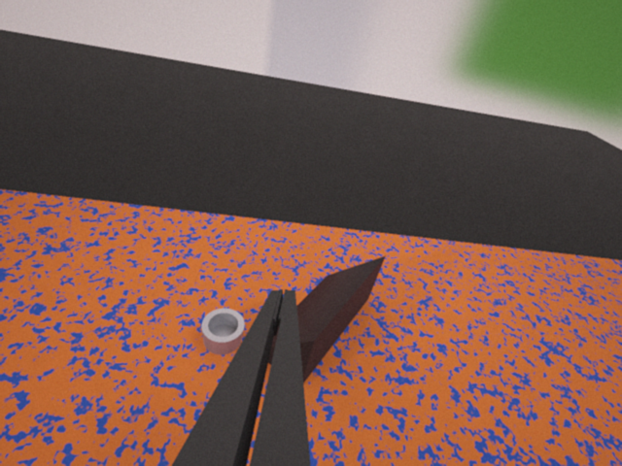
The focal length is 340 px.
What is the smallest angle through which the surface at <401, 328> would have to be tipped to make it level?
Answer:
0°.
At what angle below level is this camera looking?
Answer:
36°.
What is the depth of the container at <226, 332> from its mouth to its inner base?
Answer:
1.3 cm.
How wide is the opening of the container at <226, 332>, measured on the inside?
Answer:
2.1 cm.
